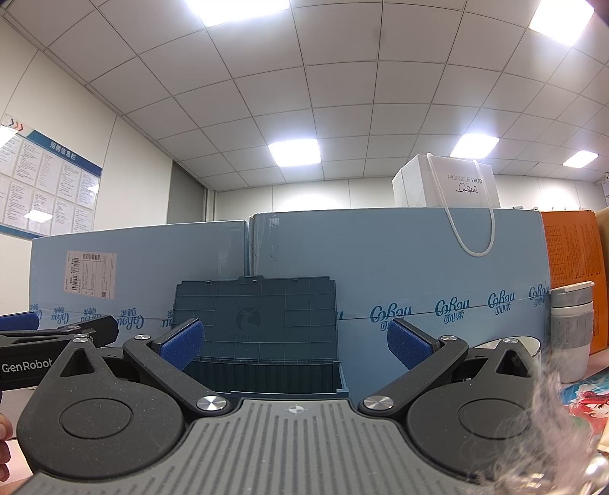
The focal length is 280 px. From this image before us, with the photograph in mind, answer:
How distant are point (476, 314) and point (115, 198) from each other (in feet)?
9.418

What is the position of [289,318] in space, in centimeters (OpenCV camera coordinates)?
(-0.5, 7.5, 32.1)

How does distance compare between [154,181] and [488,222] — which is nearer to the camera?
[488,222]

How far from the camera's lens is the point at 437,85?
202.1 cm

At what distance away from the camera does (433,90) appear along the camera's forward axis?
2100mm

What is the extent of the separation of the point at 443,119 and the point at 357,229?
304.1cm

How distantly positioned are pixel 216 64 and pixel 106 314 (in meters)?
2.180

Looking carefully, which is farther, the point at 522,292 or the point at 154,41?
the point at 154,41

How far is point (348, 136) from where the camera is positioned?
3.054 metres

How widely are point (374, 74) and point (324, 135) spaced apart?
1106 millimetres

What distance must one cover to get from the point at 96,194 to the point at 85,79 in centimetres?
107.3

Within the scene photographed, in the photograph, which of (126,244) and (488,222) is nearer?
(488,222)

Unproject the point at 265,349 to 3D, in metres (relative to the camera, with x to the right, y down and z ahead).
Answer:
(-0.032, 0.109, 0.309)

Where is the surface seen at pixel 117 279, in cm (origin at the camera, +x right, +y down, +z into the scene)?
(-27.9, 4.2, 38.7)

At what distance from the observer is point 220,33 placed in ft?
4.958

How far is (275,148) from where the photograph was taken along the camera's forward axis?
10.814ft

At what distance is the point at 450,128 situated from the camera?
269.5 cm

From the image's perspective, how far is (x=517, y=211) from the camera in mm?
340

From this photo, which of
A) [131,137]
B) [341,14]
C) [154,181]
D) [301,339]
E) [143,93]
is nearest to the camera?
[301,339]

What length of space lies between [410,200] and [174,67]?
7.448ft

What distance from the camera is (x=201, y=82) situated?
6.649 feet

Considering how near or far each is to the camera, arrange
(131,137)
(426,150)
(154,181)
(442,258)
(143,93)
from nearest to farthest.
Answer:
(442,258) < (143,93) < (131,137) < (154,181) < (426,150)

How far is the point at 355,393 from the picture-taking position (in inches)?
12.50
